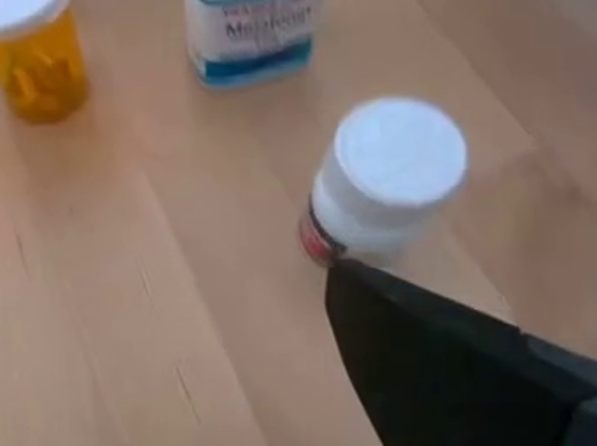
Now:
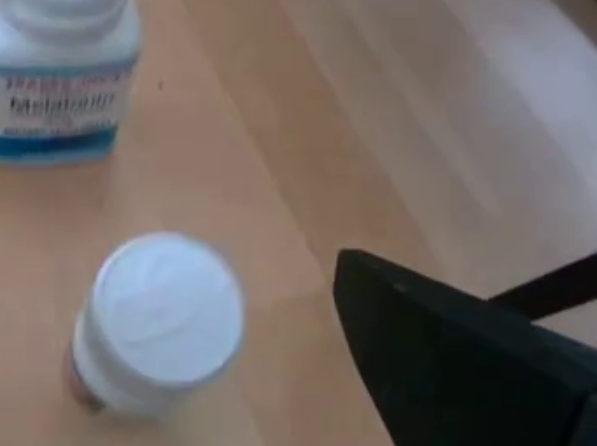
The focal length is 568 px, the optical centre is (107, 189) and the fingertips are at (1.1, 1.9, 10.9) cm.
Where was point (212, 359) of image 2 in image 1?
[447, 180]
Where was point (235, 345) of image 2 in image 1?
[463, 171]
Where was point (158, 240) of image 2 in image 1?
[380, 104]
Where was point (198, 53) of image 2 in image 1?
out of view
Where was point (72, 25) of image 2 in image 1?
out of view
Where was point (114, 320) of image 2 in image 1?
[357, 165]
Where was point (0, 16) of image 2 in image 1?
out of view
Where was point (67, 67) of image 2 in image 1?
out of view
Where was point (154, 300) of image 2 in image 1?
[388, 145]
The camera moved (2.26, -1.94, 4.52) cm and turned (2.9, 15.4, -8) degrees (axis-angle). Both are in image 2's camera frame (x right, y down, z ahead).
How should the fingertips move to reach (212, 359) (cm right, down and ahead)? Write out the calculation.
Same point in image 1: (447, 180)
Lens distortion: small
With the camera's turn undone = (447, 180) rotated by (-2.9, -15.4, 8) degrees = (262, 241)
Shift in y = 241 - 359 = -118 px
Pixels from centre = 241 - 189 = 52 px
Depth = (focal length * move down - pixels from centre * move ahead) / shift = (568 * (-1.94) - 52 * 4.52) / (-118) = (-1101.92 - 235.04) / (-118) = -1336.96 / (-118) = 11.3 cm
Right of the camera = (x - centre x) * depth / focal length = (212 - 107) * 11.3 / 568 = 2.1 cm
Down from the camera = (y - centre y) * depth / focal length = (359 - 189) * 11.3 / 568 = 3.4 cm
Offset = (right, down, depth) - fingertips = (2.1, 3.4, 11.3) - (1.1, 1.9, 10.9) = (1.0, 1.5, 0.4) cm
Between the fingers? maybe
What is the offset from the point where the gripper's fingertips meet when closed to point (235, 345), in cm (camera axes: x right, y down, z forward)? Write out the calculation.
Same point in image 1: (463, 171)
Lens distortion: small
With the camera's turn undone = (463, 171) rotated by (-2.9, -15.4, 8) degrees = (275, 234)
Shift in y = 234 - 345 = -111 px
Pixels from centre = 234 - 189 = 45 px
Depth = (focal length * move down - pixels from centre * move ahead) / shift = (568 * (-1.94) - 45 * 4.52) / (-111) = (-1101.92 - 203.4) / (-111) = -1305.32 / (-111) = 11.8 cm
Right of the camera = (x - centre x) * depth / focal length = (235 - 107) * 11.8 / 568 = 2.7 cm
Down from the camera = (y - centre y) * depth / focal length = (345 - 189) * 11.8 / 568 = 3.2 cm
Offset = (right, down, depth) - fingertips = (2.7, 3.2, 11.8) - (1.1, 1.9, 10.9) = (1.6, 1.3, 0.9) cm
Between the fingers? maybe
